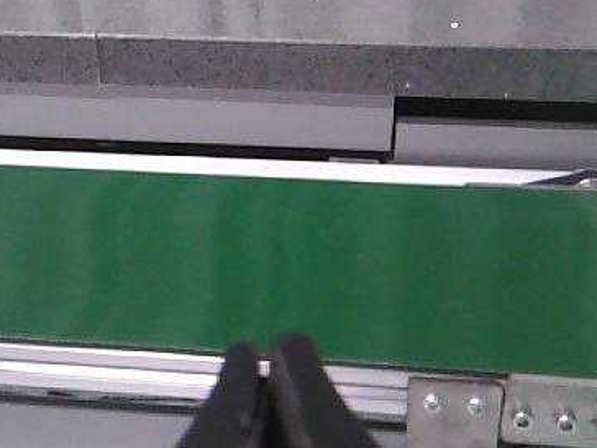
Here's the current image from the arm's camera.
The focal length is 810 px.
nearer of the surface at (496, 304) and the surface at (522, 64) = surface at (496, 304)
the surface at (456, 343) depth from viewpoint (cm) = 32
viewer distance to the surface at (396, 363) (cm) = 31
